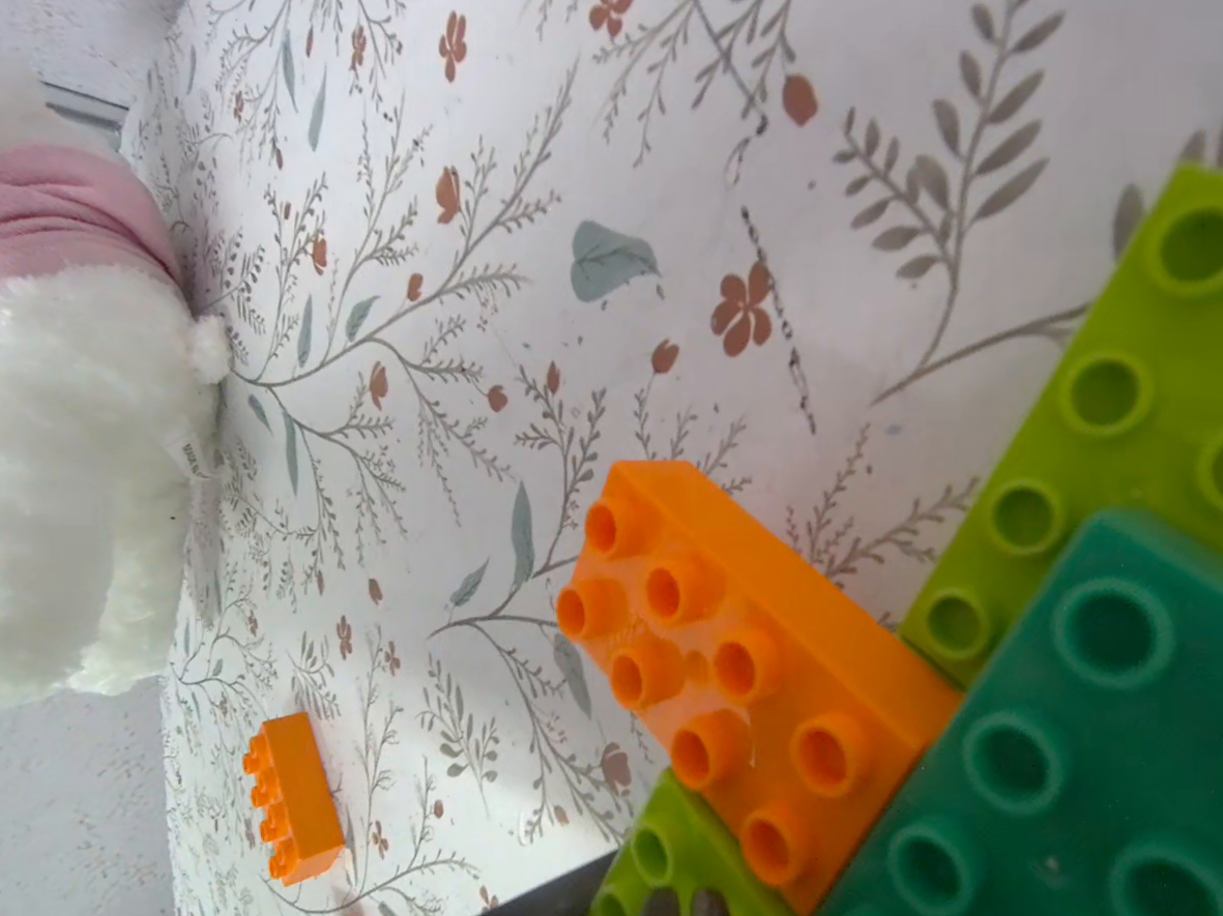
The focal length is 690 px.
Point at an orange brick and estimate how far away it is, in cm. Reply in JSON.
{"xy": [794, 708], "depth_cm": 8.7}
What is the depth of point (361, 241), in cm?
26.3
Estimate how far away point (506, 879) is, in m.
0.221
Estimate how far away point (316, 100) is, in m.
0.282
